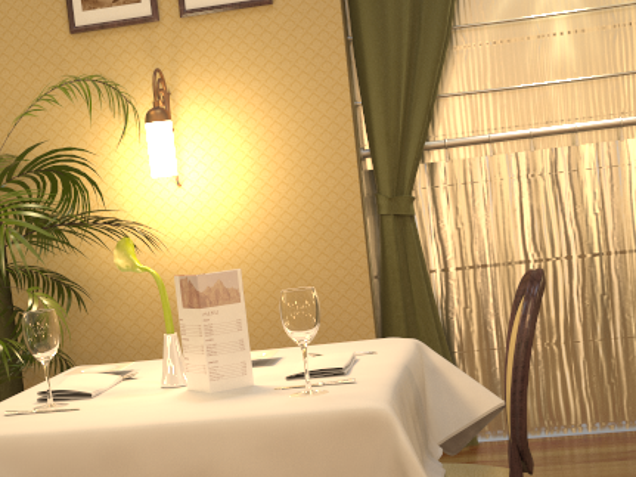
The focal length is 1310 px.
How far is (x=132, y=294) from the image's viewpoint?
5.89 metres

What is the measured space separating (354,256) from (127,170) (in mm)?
1090

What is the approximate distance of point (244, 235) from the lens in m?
5.81

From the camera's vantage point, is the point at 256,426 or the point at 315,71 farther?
the point at 315,71

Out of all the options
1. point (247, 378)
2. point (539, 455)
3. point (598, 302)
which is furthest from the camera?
point (598, 302)

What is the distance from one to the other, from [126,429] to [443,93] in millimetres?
3528

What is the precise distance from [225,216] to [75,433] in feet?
10.4

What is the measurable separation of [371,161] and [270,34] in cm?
73

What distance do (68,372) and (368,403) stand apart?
116 centimetres

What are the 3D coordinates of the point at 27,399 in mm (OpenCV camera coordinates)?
(-724, 400, 3202)

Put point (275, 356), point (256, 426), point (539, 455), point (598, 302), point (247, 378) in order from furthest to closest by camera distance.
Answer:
point (598, 302) > point (539, 455) > point (275, 356) > point (247, 378) > point (256, 426)

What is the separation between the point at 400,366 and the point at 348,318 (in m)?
2.62

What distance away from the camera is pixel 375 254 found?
593 centimetres

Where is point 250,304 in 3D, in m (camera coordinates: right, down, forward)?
(-0.30, 0.30, 5.82)

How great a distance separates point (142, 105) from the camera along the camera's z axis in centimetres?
584

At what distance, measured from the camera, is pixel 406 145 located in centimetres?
575

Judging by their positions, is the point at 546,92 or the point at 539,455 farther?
the point at 546,92

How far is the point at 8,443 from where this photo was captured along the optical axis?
269 cm

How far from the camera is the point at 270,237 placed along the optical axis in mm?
5797

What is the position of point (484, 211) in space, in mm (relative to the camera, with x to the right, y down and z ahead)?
(728, -113, 5860)

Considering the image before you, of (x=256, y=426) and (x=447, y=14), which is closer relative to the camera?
(x=256, y=426)

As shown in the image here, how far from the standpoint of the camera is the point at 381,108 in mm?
5729

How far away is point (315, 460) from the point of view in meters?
2.61
